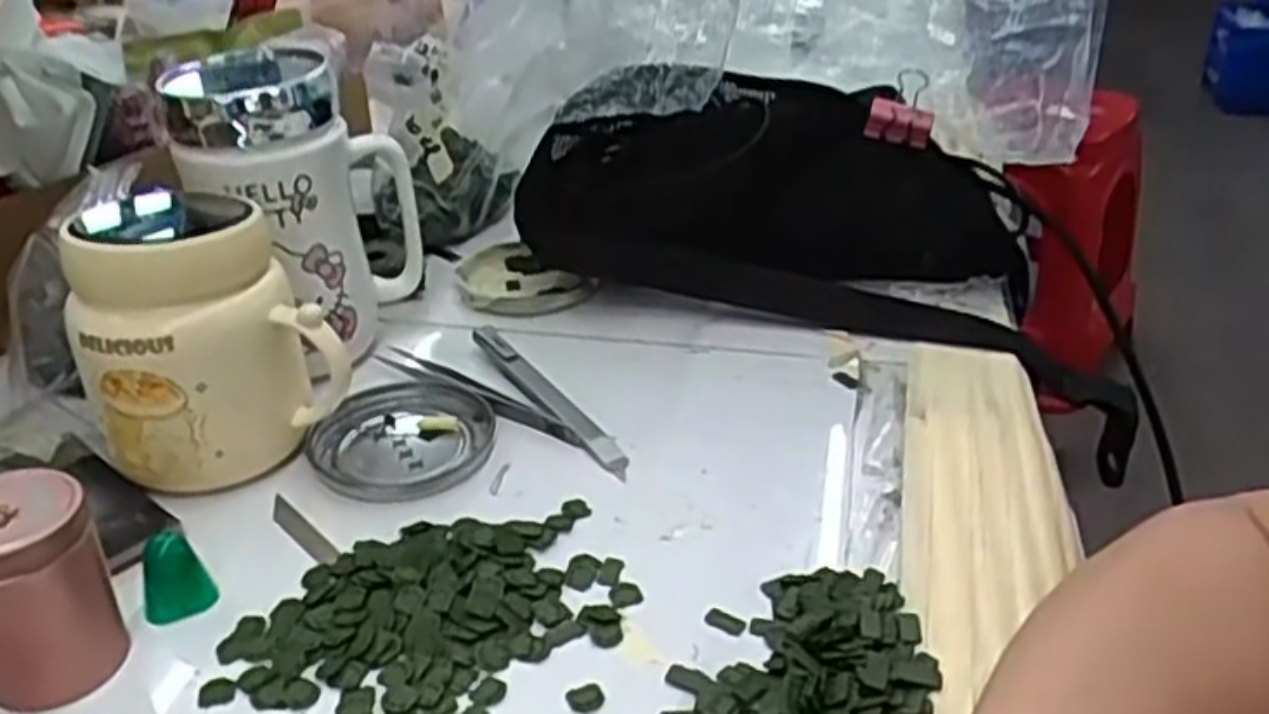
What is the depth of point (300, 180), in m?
0.469
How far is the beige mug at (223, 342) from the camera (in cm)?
45.2
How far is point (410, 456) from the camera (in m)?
0.468
